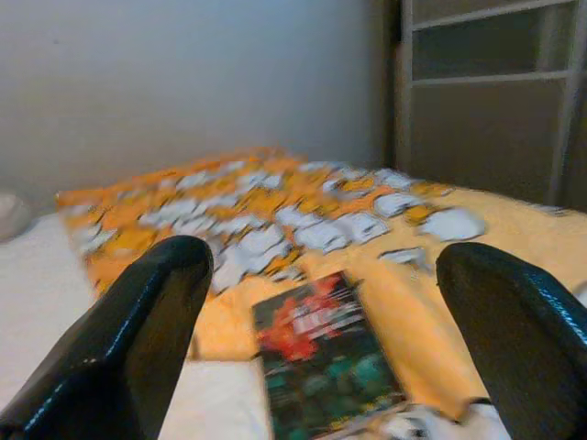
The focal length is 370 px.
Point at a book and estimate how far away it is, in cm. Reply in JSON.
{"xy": [331, 379], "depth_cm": 39.1}
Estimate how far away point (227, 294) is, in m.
0.552
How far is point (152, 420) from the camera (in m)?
0.072
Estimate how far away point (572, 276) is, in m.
0.534
